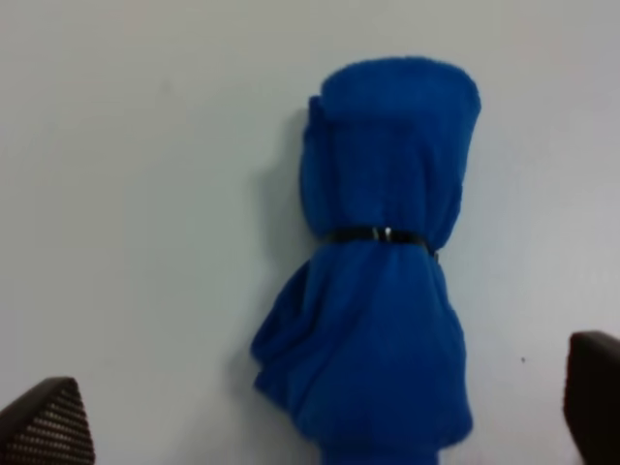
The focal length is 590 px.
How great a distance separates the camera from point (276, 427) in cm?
24.6

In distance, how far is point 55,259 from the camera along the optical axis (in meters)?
0.261

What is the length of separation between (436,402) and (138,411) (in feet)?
0.403

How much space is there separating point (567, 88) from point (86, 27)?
0.787ft

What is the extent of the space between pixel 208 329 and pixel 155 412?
3.9 cm

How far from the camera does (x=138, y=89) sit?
288mm

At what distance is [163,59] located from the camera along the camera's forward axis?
29.3 cm

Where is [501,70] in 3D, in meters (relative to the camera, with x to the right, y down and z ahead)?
(0.096, -0.079, 0.294)

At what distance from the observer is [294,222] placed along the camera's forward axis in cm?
27.1

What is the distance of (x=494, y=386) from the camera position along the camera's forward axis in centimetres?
25.1

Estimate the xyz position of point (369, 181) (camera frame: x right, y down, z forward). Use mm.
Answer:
(24, -19, 227)

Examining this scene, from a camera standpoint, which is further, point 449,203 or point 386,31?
point 386,31

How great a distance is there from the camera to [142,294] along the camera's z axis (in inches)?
10.21

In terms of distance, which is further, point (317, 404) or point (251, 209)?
point (251, 209)

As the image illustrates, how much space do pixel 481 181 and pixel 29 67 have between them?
224mm

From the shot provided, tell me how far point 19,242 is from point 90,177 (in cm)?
4.2

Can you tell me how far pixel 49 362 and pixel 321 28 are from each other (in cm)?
20.2

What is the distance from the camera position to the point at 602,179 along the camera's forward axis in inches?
11.04

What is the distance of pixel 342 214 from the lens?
0.755 feet

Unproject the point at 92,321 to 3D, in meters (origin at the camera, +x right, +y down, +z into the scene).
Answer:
(-0.093, 0.039, 0.255)
